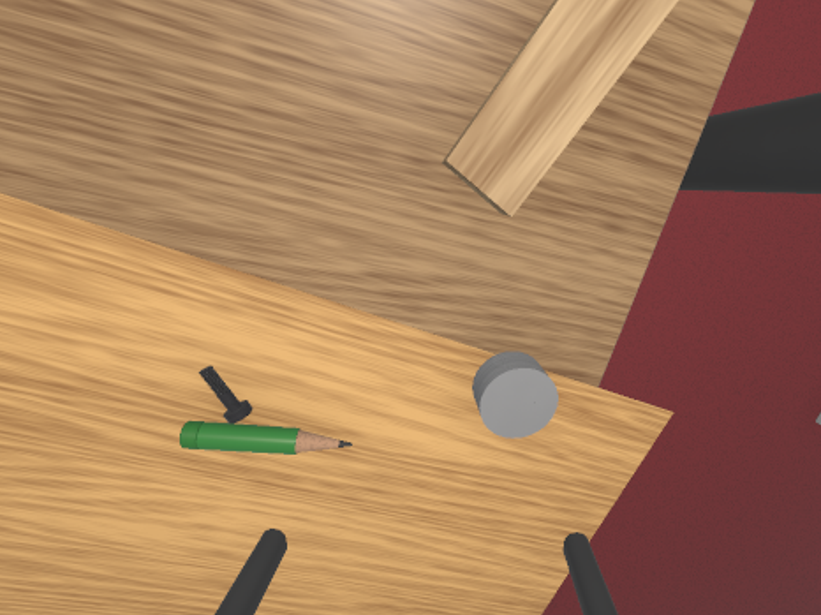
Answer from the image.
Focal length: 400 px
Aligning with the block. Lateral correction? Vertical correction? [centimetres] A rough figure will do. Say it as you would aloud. six centimetres right, seventeen centimetres up
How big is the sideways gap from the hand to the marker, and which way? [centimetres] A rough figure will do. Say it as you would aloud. eleven centimetres left
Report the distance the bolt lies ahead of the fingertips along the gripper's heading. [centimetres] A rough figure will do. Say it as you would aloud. ten centimetres
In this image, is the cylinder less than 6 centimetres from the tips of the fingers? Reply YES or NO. NO
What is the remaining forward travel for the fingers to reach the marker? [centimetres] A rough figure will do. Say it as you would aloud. ten centimetres
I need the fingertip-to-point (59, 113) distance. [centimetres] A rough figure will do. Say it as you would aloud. twenty-four centimetres
